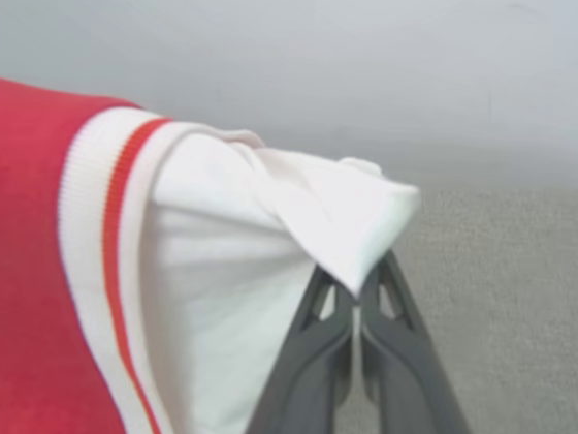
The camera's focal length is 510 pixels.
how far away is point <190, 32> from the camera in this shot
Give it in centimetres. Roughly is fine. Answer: 47 cm.
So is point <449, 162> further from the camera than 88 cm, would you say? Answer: No.
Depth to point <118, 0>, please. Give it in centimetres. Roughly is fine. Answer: 46 cm.
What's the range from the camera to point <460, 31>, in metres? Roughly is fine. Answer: 0.42 m.
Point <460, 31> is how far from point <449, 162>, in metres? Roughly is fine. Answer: 0.15 m.
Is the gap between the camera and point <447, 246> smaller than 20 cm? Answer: No.
